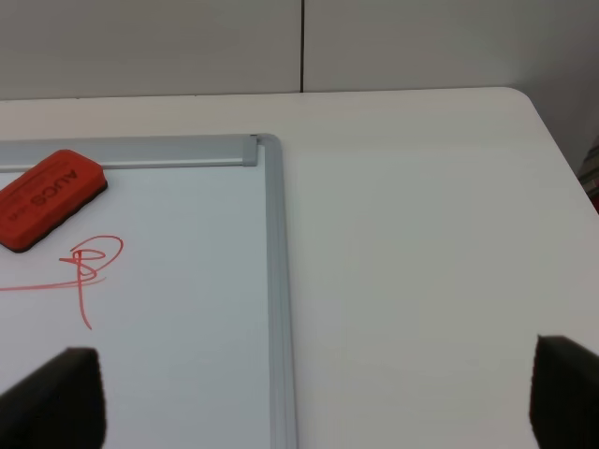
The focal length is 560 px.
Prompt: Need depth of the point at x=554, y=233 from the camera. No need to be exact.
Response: It's 501 millimetres away.

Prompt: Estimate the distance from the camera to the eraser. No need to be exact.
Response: Somewhere near 507 millimetres.

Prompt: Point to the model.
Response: I'd need a view that shows the model, and this one doesn't.

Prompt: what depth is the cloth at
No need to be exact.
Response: This photo doesn't show any cloth.

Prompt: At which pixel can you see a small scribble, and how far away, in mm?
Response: x=94, y=262, 481 millimetres

